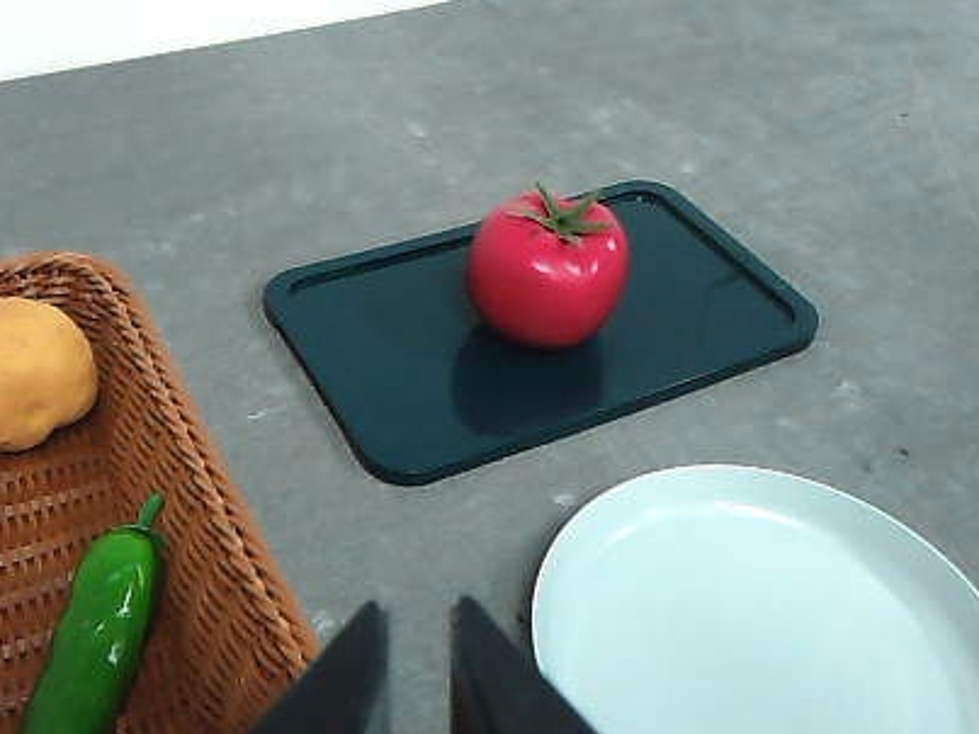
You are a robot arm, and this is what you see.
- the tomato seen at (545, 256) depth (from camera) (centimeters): 52.7
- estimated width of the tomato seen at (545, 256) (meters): 0.077
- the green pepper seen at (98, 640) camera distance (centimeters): 38.2
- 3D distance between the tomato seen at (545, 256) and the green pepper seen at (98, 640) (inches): 10.6
